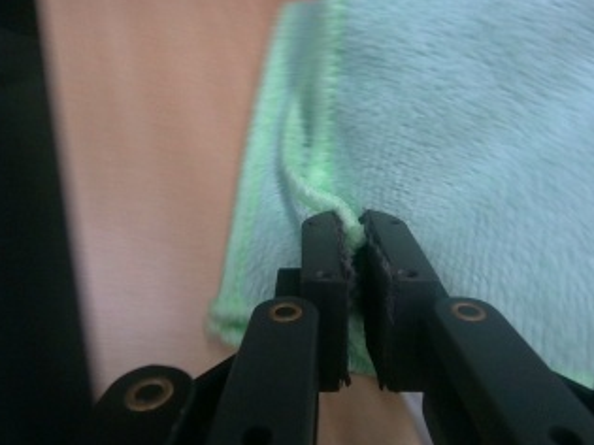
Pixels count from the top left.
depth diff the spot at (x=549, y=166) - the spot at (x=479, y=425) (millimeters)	53
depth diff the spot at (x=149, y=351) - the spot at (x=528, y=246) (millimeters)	23
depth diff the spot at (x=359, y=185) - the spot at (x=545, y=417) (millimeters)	62
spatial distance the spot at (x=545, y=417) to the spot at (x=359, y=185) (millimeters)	72
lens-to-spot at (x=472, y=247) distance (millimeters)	95
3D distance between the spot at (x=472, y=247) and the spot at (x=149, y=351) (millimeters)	90
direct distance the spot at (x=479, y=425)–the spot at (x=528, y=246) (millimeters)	56
